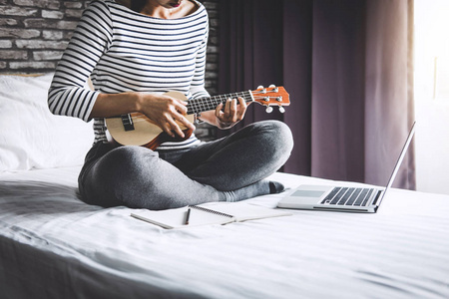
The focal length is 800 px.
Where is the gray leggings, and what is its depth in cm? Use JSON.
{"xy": [186, 170], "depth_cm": 225.4}
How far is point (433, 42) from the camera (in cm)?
285.2
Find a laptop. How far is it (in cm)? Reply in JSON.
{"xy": [342, 193], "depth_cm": 211.6}
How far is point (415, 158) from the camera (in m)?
2.876
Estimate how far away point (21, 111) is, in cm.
267.3
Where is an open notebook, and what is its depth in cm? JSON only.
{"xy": [207, 214], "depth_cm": 188.7}
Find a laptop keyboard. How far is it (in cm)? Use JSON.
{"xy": [348, 196], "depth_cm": 207.9}
